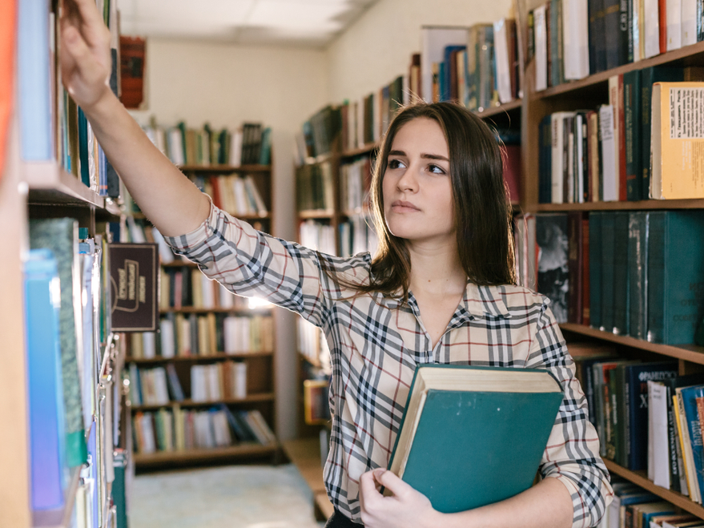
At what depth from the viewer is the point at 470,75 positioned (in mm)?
2117

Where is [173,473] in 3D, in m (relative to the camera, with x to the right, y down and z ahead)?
(-1.12, 1.31, 3.94)

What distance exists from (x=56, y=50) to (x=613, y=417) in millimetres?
1438

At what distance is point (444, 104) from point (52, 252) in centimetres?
82

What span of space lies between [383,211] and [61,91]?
737 mm

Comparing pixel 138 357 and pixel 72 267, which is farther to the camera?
pixel 138 357

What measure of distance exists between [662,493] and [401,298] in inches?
31.2

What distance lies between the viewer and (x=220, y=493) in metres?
3.63

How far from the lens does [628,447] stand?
149 cm

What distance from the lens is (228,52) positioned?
4.39m

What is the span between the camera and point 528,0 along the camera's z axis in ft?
5.94

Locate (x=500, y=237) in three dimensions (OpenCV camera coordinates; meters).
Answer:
(0.29, -0.05, 1.23)

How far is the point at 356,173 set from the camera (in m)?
3.27

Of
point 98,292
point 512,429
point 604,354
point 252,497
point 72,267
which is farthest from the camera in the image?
point 252,497

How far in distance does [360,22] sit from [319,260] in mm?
3140

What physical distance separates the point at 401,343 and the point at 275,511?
2.64 meters

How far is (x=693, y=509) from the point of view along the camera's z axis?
1.29 m

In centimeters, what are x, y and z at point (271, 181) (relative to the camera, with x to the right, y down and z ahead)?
(-55, -56, 429)

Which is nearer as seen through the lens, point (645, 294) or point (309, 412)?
point (645, 294)

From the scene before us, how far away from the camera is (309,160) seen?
416 cm

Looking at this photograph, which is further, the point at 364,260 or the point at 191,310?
the point at 191,310

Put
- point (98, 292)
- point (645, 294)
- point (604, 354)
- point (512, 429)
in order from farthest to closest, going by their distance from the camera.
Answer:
point (604, 354), point (645, 294), point (98, 292), point (512, 429)

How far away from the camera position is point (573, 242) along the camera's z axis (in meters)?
1.67
